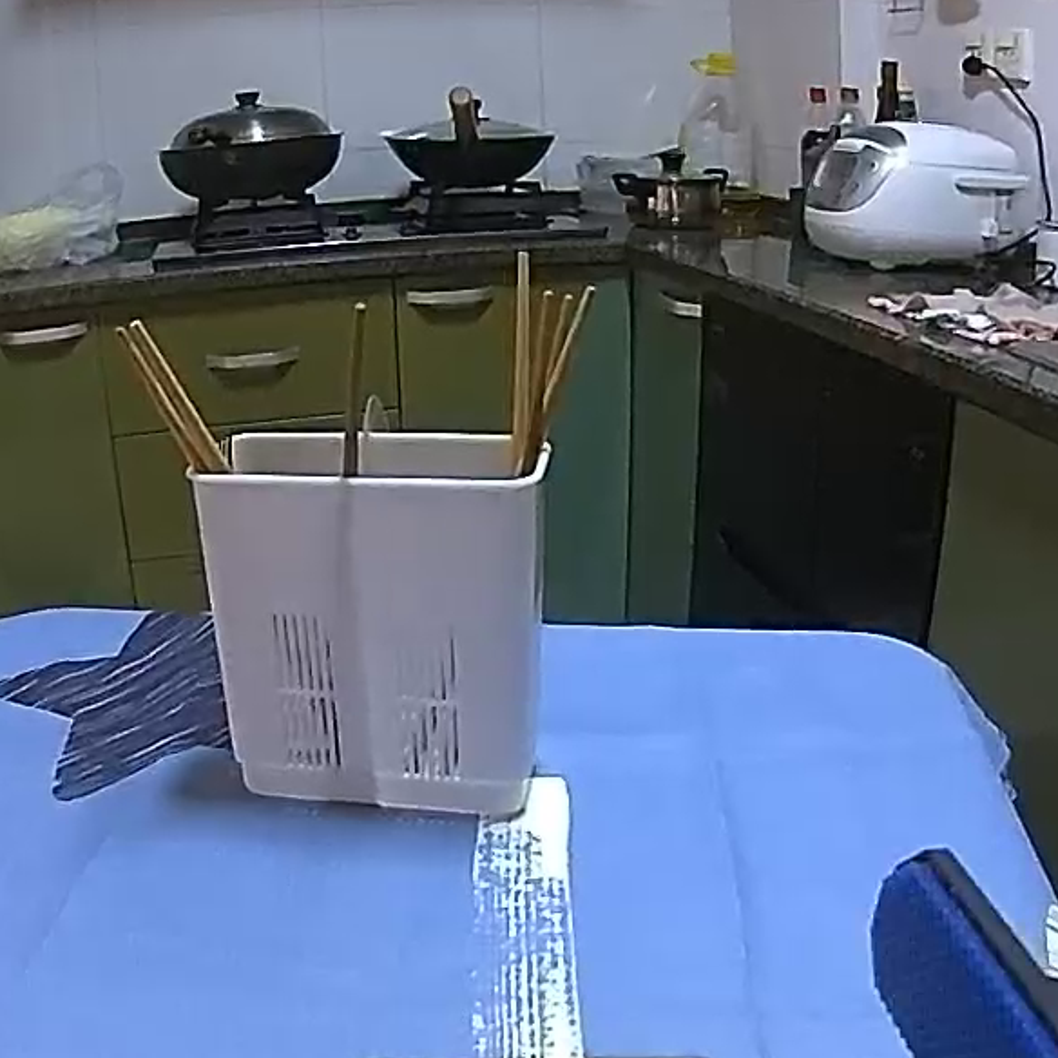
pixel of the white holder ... (372, 620)
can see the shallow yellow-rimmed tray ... no
